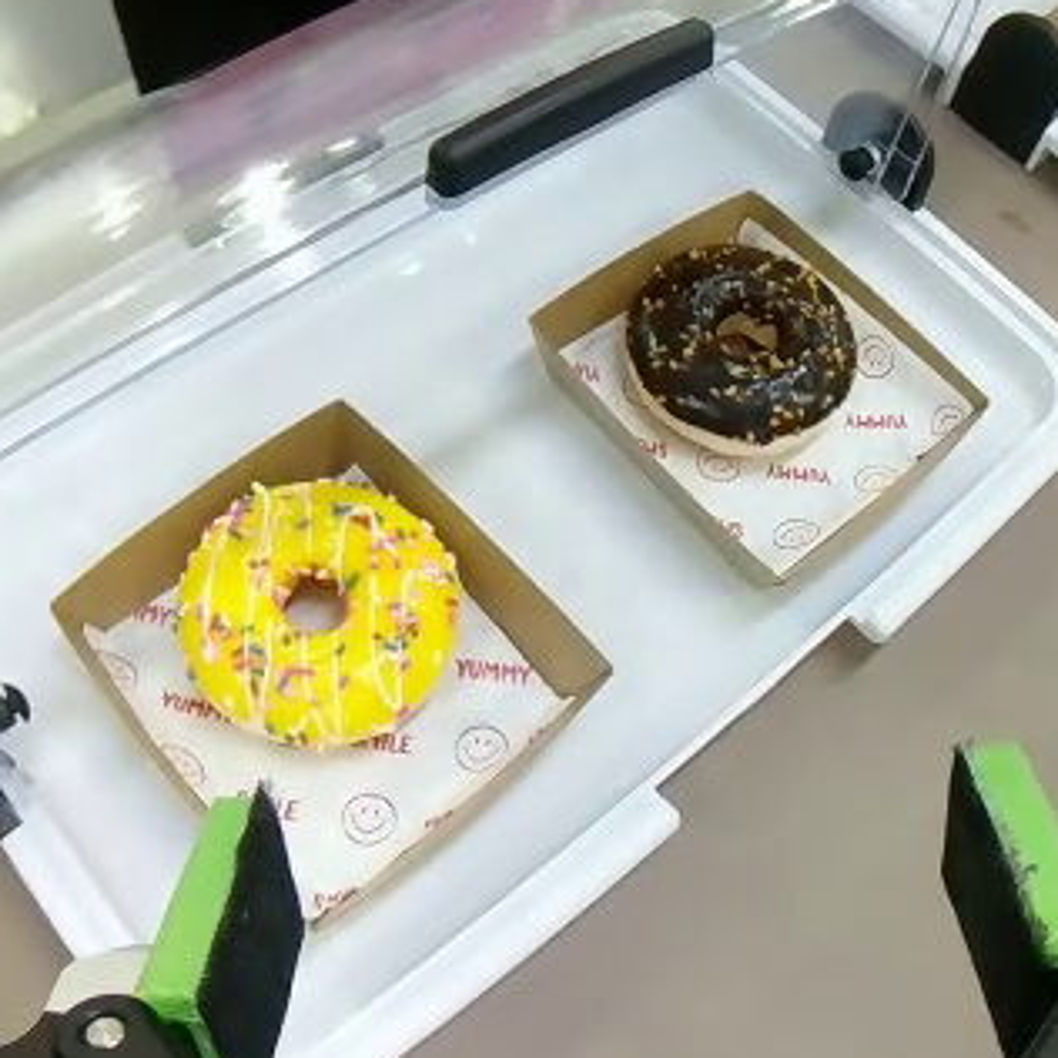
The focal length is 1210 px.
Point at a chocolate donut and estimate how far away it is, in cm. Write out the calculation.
Location: (738, 343)
Edge pixels: (627, 349), (855, 349)
Span in pixels = 855 - 627 = 228 px
Actual span ≈ 9.3 cm
Distance = focal length · actual span / span in pixels = 1210 · 9.3 / 228 = 49.4 cm
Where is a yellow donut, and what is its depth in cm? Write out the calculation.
Location: (313, 691)
Edge pixels: (182, 614), (457, 614)
Span in pixels = 457 - 182 = 275 px
Actual span ≈ 9.2 cm
Distance = focal length · actual span / span in pixels = 1210 · 9.2 / 275 = 40.5 cm
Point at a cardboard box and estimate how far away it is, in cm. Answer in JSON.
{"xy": [604, 292], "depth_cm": 48.5}
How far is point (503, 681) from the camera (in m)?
0.414
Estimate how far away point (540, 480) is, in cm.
46.1
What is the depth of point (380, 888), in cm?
36.6
